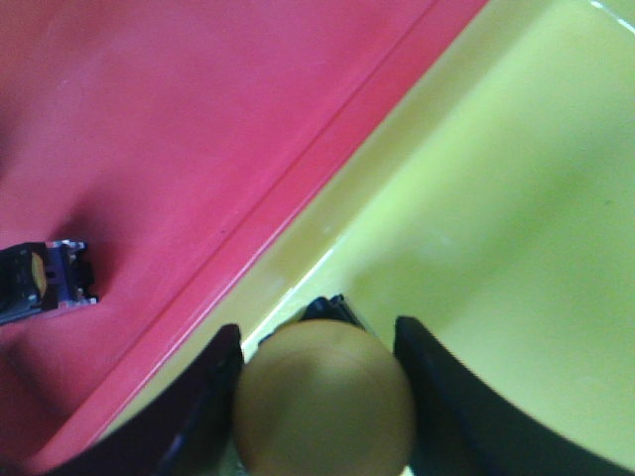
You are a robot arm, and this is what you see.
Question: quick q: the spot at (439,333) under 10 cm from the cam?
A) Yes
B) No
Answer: B) No

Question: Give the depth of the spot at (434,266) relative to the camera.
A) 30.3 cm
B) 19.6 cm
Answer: B) 19.6 cm

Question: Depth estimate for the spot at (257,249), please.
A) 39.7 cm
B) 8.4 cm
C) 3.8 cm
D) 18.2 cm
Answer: D) 18.2 cm

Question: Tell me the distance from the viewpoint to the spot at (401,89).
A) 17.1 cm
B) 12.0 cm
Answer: A) 17.1 cm

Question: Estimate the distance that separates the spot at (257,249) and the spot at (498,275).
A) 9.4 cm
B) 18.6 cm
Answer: A) 9.4 cm

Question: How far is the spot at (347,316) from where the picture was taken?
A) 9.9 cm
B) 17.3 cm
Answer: B) 17.3 cm

